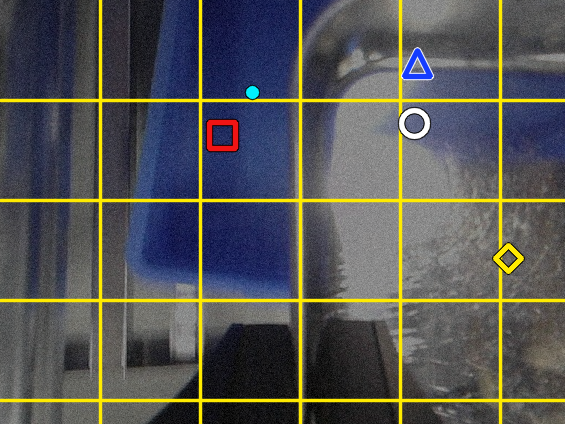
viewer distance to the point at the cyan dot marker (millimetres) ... 670
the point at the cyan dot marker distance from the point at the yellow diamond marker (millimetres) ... 547
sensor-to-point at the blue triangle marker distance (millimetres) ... 148
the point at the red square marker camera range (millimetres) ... 654
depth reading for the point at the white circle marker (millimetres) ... 154
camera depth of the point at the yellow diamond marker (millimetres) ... 157
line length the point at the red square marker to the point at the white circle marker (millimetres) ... 516
